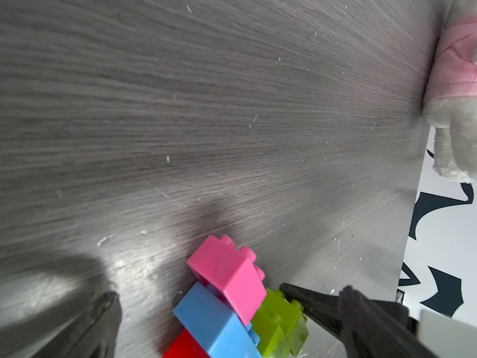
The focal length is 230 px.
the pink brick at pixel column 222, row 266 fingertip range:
2.3 cm
